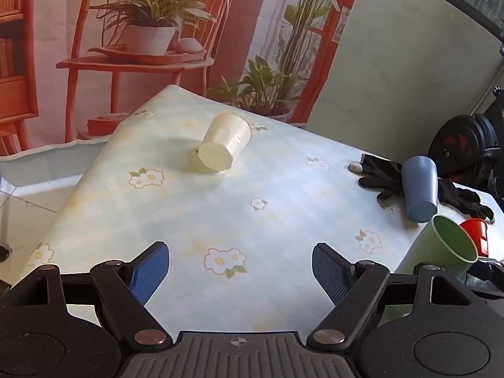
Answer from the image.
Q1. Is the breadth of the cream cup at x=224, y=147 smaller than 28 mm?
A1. no

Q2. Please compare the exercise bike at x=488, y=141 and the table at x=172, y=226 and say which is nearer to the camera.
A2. the table

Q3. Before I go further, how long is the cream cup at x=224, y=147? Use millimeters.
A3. 83 mm

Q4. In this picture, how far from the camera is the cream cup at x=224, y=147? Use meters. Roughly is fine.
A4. 0.38 m

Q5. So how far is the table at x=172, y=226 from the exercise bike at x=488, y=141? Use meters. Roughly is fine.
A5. 1.36 m

